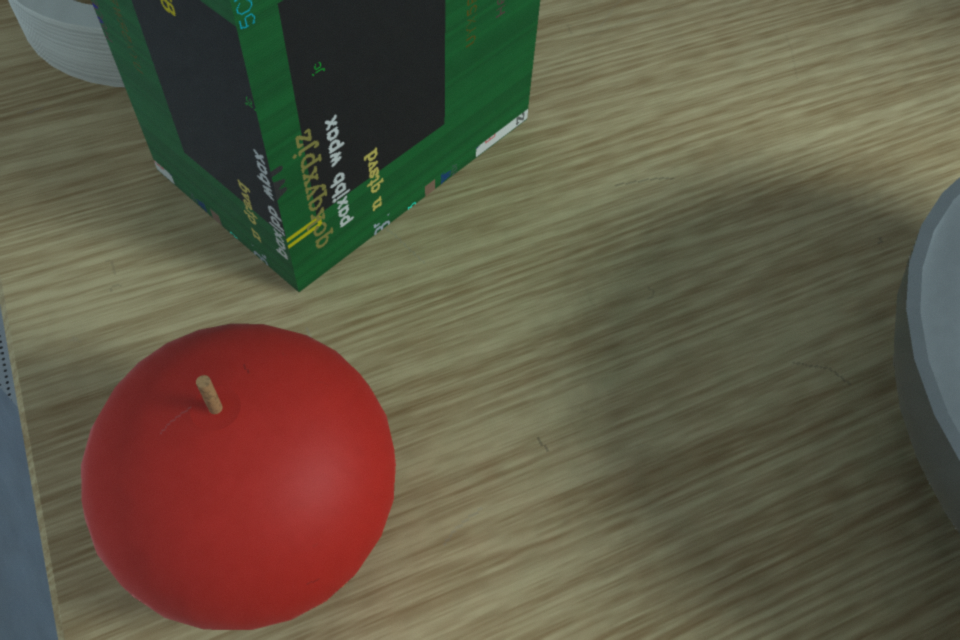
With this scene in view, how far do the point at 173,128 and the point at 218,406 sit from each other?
0.11m

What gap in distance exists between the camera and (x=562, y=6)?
0.32 m

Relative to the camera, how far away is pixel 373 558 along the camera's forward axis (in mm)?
206

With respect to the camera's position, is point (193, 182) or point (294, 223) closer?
point (294, 223)

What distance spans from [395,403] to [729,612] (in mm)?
97

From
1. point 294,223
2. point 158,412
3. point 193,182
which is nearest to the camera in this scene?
point 158,412

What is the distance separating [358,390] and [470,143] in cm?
11.7

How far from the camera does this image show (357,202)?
9.49 inches

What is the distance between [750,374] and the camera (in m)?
0.24

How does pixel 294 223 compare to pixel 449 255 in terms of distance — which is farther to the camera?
pixel 449 255

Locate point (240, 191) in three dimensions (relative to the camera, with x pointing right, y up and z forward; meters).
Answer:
(-0.063, 0.034, 0.228)

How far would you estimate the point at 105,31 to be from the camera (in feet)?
0.74

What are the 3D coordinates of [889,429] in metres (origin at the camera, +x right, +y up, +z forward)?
(0.109, -0.029, 0.230)

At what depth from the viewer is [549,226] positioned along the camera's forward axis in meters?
0.26

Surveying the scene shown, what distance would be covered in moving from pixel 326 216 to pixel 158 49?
0.06m

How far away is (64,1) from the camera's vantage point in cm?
27.7

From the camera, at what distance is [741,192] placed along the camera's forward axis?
275mm

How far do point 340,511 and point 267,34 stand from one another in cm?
9.8

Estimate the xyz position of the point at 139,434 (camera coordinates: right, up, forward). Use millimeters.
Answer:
(-63, -21, 160)

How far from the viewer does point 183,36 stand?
192 mm

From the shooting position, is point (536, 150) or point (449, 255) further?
point (536, 150)

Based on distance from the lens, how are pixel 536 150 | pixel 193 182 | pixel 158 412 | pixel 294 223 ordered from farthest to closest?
pixel 536 150 > pixel 193 182 > pixel 294 223 > pixel 158 412

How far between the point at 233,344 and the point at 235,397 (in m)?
0.01
